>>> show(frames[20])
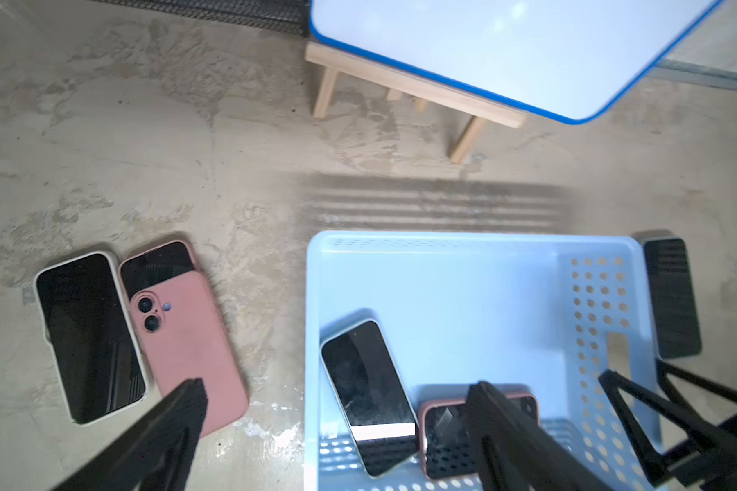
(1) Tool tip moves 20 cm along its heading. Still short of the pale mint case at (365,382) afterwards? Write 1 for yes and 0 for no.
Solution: 0
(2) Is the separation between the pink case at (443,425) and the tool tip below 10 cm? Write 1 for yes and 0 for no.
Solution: 0
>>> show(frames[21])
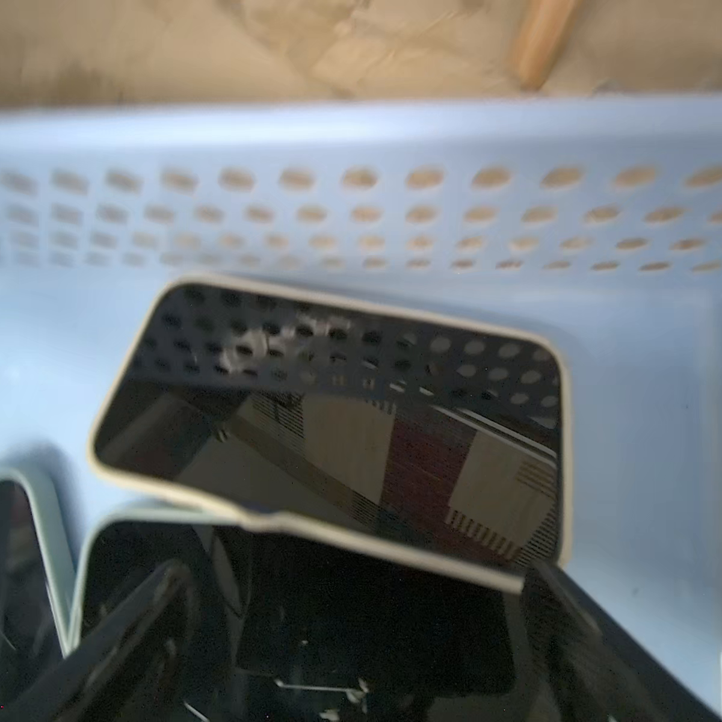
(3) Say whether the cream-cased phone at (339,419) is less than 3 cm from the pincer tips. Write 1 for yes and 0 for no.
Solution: 0
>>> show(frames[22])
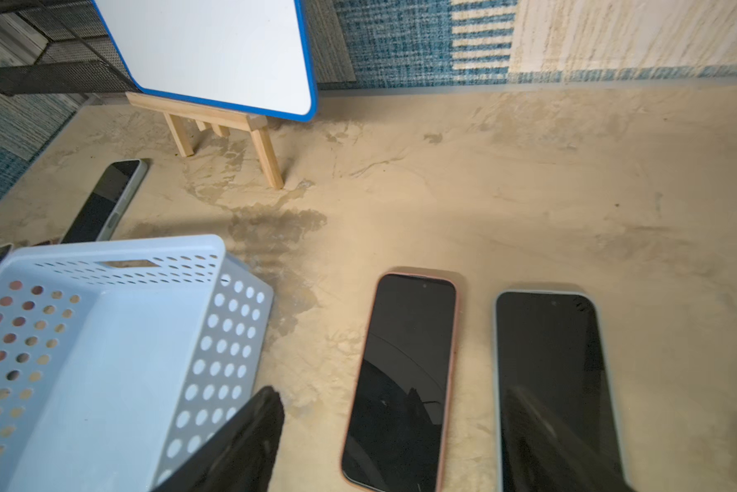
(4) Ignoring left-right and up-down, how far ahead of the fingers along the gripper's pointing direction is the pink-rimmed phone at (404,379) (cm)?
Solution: Looks like 9.1 cm.
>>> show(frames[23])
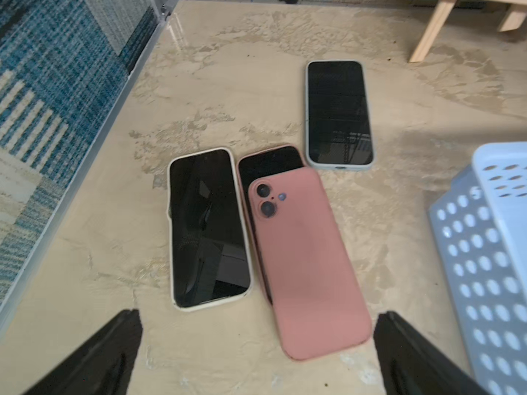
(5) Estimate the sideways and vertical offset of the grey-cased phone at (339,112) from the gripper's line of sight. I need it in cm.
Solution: About 9.1 cm right and 2.6 cm up.
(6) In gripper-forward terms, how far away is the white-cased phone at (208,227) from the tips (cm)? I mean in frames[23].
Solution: About 14.0 cm along the axis.
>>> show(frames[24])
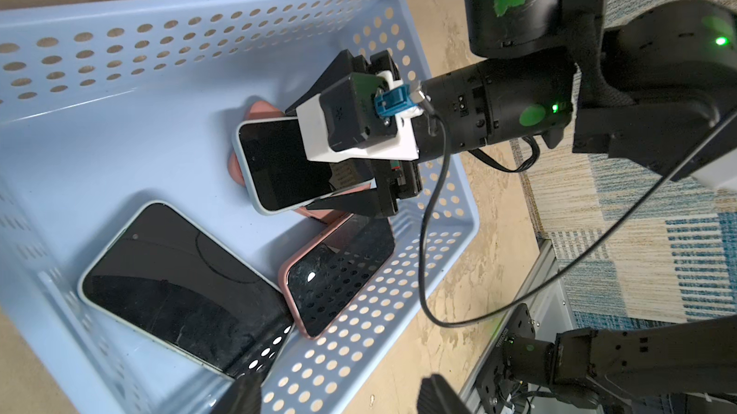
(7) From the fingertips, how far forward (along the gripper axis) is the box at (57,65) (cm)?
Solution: Roughly 11.2 cm.
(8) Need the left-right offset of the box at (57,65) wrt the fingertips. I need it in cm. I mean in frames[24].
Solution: 14.7 cm left, approximately.
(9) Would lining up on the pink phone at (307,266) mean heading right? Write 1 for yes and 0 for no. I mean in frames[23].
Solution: 1
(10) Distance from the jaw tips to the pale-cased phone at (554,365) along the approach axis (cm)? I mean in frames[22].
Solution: 8.4 cm ahead.
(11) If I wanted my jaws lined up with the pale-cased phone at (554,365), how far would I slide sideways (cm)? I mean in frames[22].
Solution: About 11.6 cm right, I think.
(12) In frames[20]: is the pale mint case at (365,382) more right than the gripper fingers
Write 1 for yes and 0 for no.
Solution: 1
